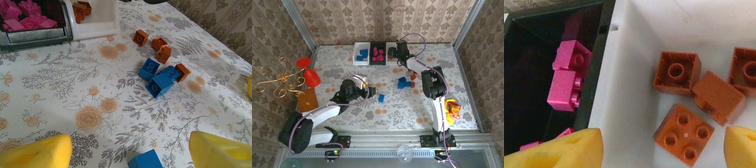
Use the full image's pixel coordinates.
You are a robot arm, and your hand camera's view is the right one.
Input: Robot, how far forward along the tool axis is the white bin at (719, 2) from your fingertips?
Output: 3.6 inches
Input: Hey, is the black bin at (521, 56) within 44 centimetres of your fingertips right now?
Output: yes
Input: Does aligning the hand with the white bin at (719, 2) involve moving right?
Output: yes
